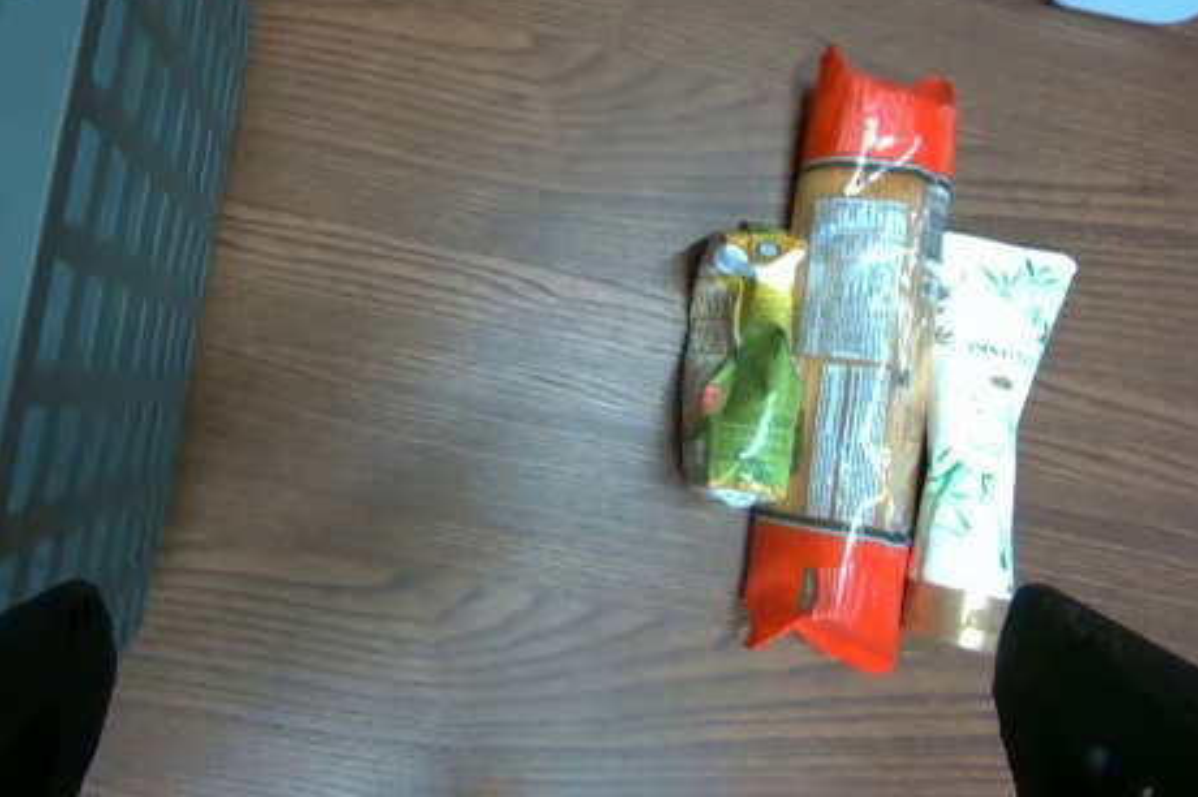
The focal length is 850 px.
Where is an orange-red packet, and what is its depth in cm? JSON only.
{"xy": [871, 196], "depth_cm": 41.9}
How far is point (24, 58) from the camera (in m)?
0.170
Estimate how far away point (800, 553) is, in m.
0.404
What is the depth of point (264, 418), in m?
0.420
